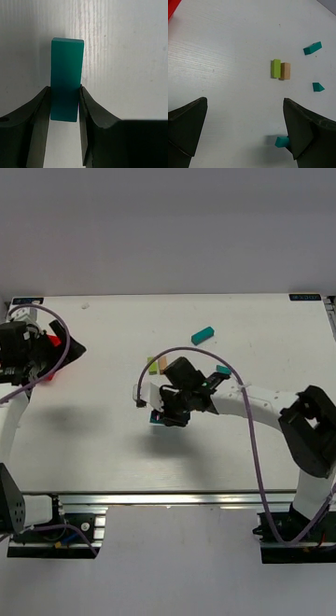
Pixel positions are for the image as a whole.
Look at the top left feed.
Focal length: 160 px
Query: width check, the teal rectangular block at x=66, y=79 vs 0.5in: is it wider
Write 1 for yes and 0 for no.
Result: 1
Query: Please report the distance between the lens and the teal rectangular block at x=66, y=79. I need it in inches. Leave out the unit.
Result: 5
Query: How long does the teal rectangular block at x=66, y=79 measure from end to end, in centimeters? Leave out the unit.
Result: 7
